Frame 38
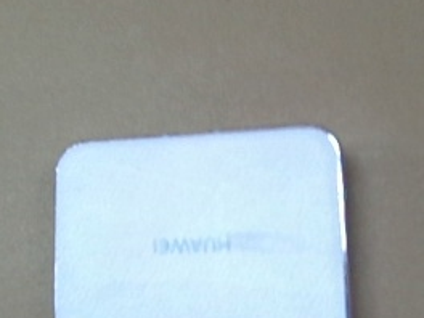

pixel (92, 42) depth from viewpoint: 19.2 centimeters
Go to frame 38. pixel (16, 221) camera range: 18.4 centimeters
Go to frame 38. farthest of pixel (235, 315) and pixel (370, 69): pixel (370, 69)
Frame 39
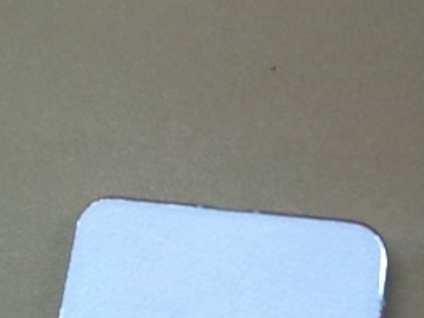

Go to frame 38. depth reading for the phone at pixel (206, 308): 15.3 centimeters
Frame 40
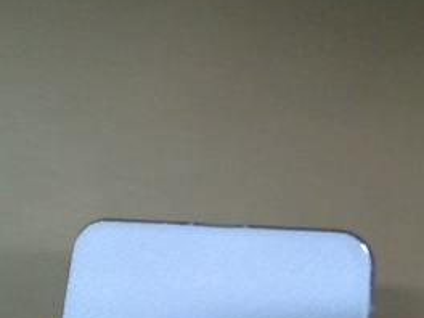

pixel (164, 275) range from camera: 15.2 centimeters
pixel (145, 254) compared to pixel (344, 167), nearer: pixel (145, 254)
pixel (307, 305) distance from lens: 14.3 centimeters
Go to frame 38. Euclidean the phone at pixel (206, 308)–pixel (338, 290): 3.3 centimeters
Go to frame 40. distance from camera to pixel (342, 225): 25.9 centimeters
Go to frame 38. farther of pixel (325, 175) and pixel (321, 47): pixel (321, 47)
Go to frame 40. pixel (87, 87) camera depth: 28.0 centimeters
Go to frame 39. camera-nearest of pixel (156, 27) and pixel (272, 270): pixel (272, 270)
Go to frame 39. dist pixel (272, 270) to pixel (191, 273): 1.9 centimeters
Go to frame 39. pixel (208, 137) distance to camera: 17.3 centimeters
